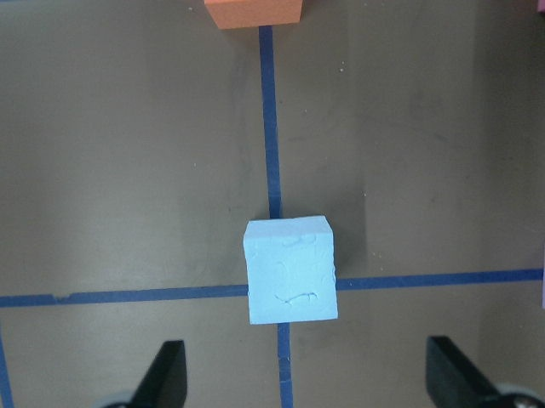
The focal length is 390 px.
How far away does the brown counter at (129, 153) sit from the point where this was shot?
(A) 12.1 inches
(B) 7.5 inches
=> (A) 12.1 inches
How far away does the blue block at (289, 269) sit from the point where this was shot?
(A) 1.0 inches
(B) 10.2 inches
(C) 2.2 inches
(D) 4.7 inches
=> (B) 10.2 inches
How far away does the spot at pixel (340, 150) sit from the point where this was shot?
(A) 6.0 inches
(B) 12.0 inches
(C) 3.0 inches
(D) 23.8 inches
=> (B) 12.0 inches
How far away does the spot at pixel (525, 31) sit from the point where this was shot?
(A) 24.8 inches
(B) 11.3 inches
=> (B) 11.3 inches
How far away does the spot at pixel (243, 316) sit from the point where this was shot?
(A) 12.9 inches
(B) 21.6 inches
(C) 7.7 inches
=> (A) 12.9 inches
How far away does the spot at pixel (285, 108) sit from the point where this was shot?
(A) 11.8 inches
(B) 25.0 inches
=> (A) 11.8 inches
